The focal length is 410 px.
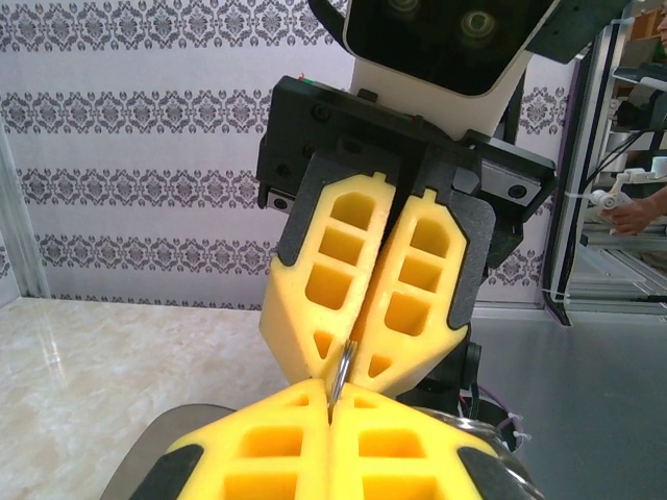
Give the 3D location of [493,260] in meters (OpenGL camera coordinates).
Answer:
(0.063, -0.003, -0.156)

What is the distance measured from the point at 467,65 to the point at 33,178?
91.1cm

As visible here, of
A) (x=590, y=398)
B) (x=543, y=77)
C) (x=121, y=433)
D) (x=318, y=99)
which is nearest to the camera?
(x=318, y=99)

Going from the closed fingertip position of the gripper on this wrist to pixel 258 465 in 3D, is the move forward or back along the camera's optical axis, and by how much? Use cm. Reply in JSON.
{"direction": "back", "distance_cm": 3.3}

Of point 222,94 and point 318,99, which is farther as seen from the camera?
point 222,94

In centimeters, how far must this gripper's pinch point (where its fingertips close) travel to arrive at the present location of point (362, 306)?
2.9

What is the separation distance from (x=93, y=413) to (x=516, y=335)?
61.0 cm

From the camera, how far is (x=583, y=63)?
590 mm

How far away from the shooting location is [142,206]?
775 mm

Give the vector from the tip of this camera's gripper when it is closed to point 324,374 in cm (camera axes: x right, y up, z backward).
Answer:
(-0.1, 0.6, -0.3)

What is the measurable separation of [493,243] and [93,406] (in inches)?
21.26

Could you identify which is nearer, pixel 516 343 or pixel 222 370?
pixel 222 370

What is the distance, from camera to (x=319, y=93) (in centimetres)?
12.9

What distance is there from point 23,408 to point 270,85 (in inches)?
22.47

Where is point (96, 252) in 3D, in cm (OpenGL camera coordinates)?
(-46.6, 0.2, -82.4)

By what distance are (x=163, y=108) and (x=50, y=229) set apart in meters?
0.361

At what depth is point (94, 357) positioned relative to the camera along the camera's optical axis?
60.7cm

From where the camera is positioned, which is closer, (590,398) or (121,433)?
(121,433)

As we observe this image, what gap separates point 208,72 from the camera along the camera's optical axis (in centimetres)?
67.1

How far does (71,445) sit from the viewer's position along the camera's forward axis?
452 millimetres

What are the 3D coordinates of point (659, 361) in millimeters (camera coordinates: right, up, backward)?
(476, -155, -580)

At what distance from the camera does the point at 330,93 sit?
0.427 ft

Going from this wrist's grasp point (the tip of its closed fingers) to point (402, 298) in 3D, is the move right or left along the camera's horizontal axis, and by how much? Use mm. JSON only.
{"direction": "right", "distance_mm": 19}

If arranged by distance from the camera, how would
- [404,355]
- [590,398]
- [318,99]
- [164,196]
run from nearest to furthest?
[404,355] → [318,99] → [590,398] → [164,196]

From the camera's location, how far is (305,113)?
0.130 metres

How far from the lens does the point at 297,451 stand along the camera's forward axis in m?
0.073

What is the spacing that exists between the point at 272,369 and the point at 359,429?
0.530m
